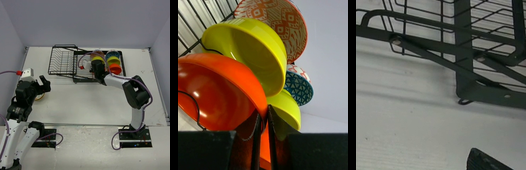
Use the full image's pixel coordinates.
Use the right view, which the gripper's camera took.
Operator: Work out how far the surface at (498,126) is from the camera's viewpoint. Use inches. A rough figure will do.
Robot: 19 in
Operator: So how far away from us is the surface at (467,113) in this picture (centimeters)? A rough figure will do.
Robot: 46 cm
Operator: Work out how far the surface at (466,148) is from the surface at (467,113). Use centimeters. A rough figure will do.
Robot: 5 cm
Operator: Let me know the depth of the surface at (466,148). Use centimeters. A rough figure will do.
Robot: 44 cm
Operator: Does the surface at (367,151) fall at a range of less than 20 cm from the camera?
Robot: no
